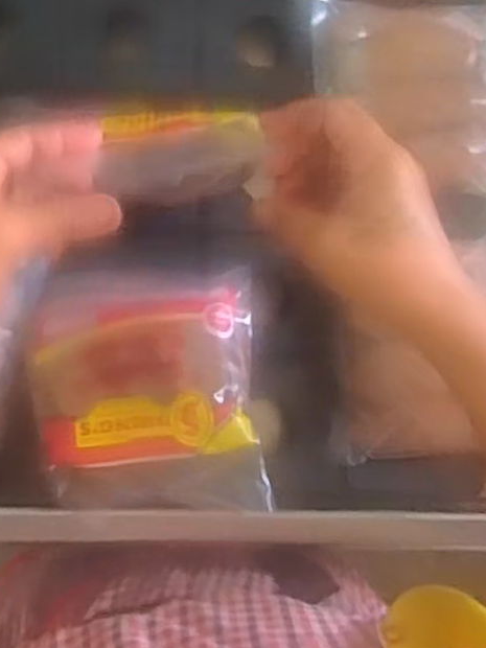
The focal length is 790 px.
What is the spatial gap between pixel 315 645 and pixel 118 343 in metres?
0.218

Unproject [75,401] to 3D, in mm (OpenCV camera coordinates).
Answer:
(-100, 46, 468)

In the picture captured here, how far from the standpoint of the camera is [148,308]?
1.611ft

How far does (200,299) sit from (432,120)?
0.186 m

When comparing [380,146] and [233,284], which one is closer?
[380,146]

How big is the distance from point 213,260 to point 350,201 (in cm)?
15.4

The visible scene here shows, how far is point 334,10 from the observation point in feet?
1.735

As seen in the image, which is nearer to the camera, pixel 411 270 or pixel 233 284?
pixel 411 270

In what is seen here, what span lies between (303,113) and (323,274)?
3.12 inches

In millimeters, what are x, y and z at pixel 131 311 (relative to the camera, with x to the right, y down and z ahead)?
(-70, -8, 490)

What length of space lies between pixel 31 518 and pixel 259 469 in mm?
136

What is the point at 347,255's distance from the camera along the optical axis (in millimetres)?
369

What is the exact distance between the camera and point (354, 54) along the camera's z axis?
0.528 meters

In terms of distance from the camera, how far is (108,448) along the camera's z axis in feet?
1.507

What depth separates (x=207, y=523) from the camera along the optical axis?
47.2 cm

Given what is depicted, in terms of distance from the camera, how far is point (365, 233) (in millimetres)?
366

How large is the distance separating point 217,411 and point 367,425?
0.327 feet

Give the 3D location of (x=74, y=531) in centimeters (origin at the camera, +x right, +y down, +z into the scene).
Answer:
(-9.7, 11.9, 45.9)

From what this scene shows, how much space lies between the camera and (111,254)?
1.662ft

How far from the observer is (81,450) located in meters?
0.456
